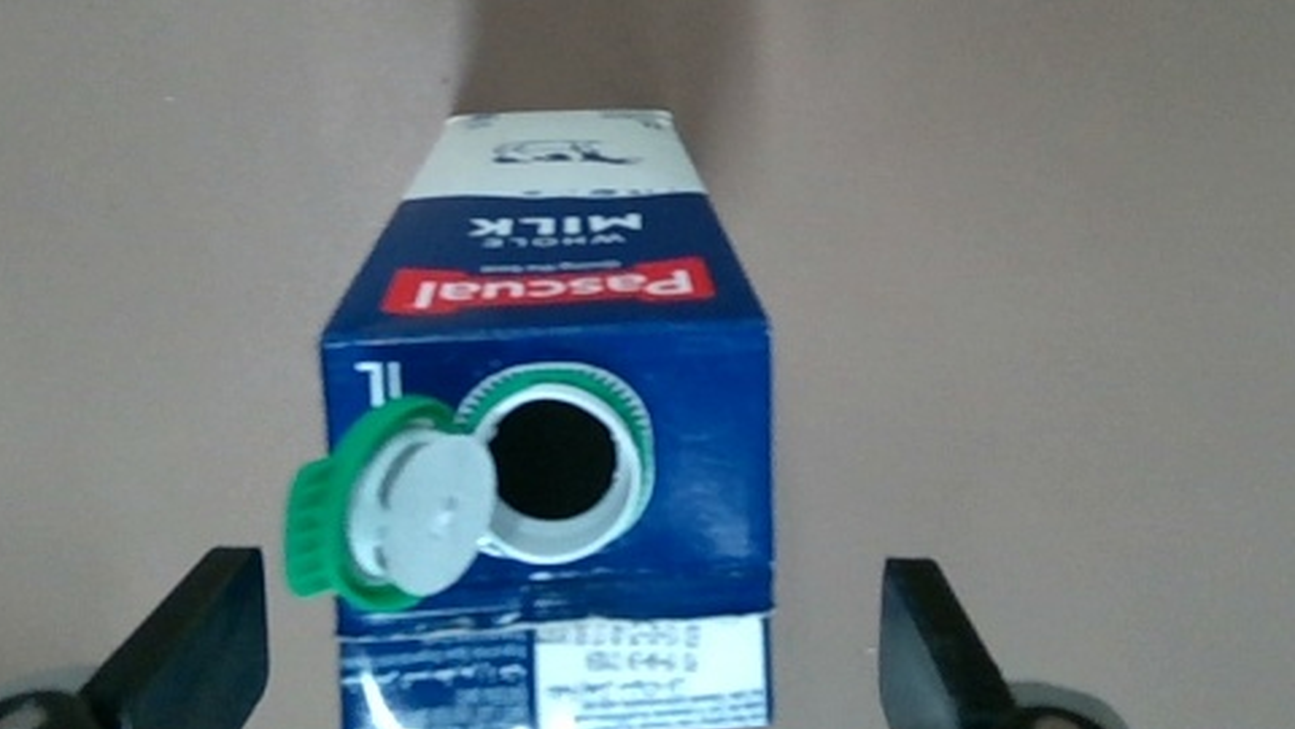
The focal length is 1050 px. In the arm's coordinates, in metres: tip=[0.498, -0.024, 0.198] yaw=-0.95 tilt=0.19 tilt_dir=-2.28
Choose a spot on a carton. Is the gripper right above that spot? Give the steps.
Carton: at (532, 519)
Going straight down, the gripper lands at: (575, 580)
Error right in the image ≈ -0.007 m
Error up in the image ≈ 0.010 m
Image right, in the arm's axes = (cos(yaw), sin(yaw)) = (cos(-0.95), sin(-0.95)) = (0.582, -0.813)
Image up, in the arm's axes = (-sin(yaw), cos(yaw)) = (0.813, 0.582)
Move = error right · image right + error up · image up = -0.007 · (0.582, -0.813) + 0.010 · (0.813, 0.582) = (0.004, 0.012) m
New position = tip + move = (0.498, -0.024) + (0.004, 0.012) = (0.502, -0.012) m
Distance to move = √(0.004² + 0.012²) = 0.013 m
Lined up (within 0.02 m)? 0.013 < 0.02, so yes
